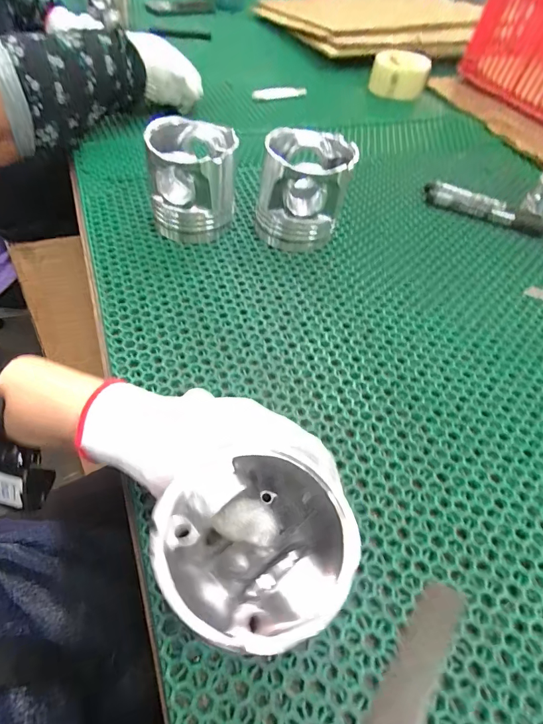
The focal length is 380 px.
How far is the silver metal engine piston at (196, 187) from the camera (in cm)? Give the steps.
Endpoints: (189, 118), (189, 244)
True size: about 14.0 cm
Size in pixels = 244 - 118 = 126 px
Distance = focal length * true size / size in pixels = 380 * 14.0 / 126 = 42.2 cm
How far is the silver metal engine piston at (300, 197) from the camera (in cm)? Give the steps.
Endpoints: (306, 129), (306, 251)
True size: about 13.6 cm
Size in pixels = 251 - 129 = 122 px
Distance = focal length * true size / size in pixels = 380 * 13.6 / 122 = 42.4 cm
